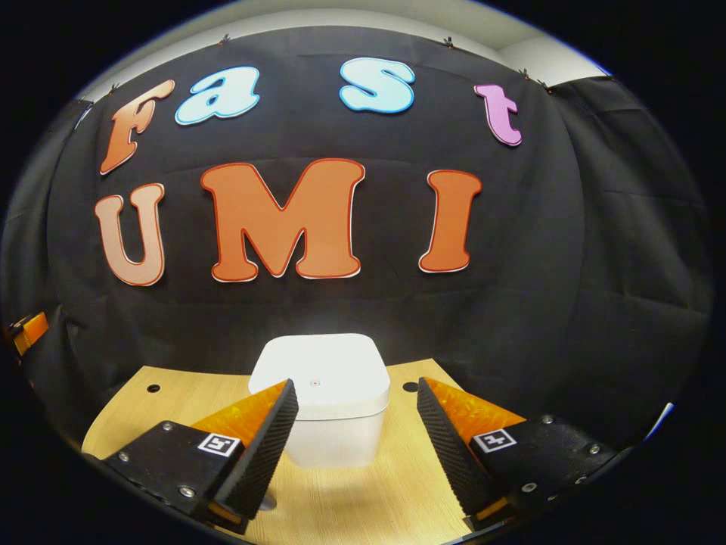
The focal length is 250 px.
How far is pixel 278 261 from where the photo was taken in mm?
496

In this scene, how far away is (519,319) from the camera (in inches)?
24.08

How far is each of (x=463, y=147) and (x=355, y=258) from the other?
16.28 inches

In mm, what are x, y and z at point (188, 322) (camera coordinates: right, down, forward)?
(-458, 146, 507)

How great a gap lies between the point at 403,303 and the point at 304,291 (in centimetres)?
25.1

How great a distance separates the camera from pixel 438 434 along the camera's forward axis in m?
0.09

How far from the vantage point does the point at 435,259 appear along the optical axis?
58.0 cm

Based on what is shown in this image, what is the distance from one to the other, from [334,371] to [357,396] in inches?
2.59

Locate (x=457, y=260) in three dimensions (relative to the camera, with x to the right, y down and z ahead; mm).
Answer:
(243, -37, 594)

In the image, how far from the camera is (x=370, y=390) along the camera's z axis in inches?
10.72

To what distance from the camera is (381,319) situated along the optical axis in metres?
0.61

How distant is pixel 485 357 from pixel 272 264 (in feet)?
2.34

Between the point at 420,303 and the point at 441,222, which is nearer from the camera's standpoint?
the point at 441,222

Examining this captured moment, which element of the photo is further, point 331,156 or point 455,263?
point 455,263

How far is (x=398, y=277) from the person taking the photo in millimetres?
577

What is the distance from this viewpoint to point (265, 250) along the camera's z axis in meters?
0.48

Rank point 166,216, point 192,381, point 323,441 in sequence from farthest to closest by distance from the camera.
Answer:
point 192,381 → point 166,216 → point 323,441

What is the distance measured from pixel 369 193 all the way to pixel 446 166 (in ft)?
0.68

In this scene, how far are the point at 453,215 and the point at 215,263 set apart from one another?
0.56 m

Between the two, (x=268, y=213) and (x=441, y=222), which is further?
(x=441, y=222)

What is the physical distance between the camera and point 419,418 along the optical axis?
18.81 inches

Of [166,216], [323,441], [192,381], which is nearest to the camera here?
[323,441]

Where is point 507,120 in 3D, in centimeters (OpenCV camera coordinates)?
(43.0, -50.4, 47.6)
